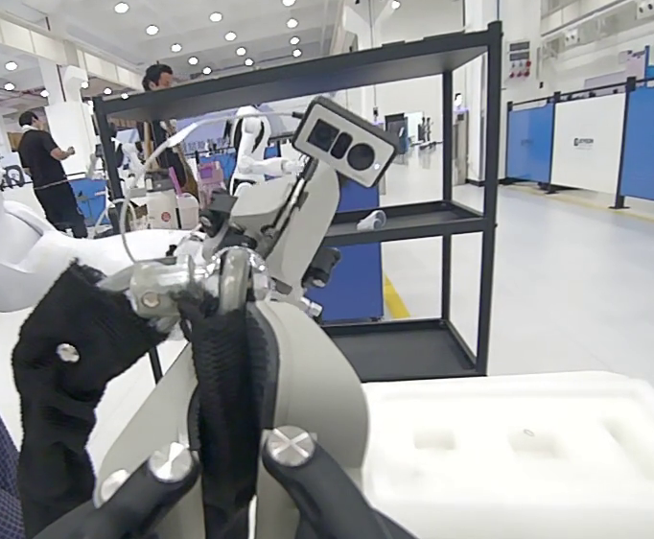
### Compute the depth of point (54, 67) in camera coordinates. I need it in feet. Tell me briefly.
Seen from the camera, point (54, 67) lies at a depth of 18.9 feet.

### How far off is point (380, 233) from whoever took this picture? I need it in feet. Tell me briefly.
In this image, the depth of point (380, 233) is roughly 3.4 feet.

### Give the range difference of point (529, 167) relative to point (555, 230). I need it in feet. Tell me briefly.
Compared with point (555, 230), point (529, 167) is farther from the lens by 5.3 feet.

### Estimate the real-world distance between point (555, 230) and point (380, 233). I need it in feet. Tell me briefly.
From point (555, 230) to point (380, 233) it is 10.0 feet.

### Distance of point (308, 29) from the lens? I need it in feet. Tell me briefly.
From where the picture was taken, point (308, 29) is about 21.1 feet away.

